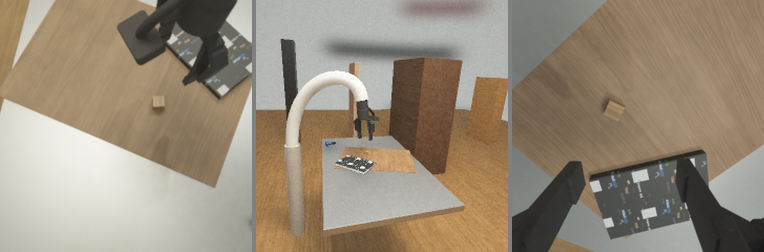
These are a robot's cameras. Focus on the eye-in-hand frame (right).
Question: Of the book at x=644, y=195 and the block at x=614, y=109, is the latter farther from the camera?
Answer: No.

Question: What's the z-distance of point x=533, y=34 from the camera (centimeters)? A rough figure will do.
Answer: 17 centimeters.

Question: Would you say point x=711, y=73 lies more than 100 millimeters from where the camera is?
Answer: Yes.

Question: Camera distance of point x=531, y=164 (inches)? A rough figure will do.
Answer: 8 inches.

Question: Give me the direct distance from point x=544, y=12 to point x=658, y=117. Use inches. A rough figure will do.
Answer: 7 inches.

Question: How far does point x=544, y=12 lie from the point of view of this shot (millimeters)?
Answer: 163 millimeters.

